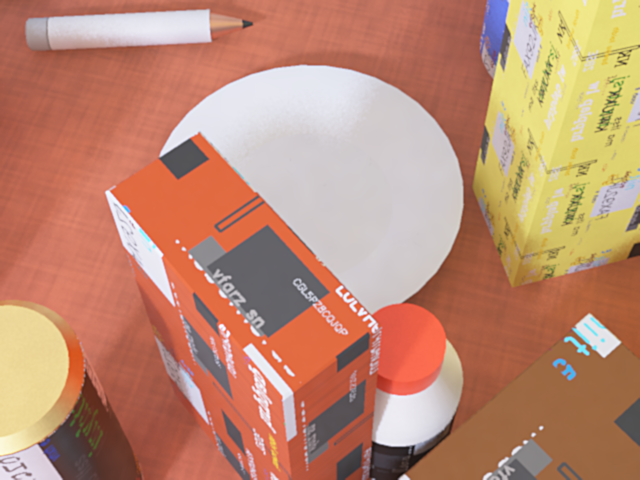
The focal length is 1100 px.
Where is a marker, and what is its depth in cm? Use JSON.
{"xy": [129, 29], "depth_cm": 56.5}
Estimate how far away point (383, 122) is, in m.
0.538
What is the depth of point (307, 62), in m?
0.572
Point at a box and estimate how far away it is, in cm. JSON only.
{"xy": [249, 320], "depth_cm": 31.3}
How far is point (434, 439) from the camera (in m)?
0.413
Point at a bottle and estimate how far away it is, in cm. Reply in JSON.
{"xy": [412, 390], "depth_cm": 38.4}
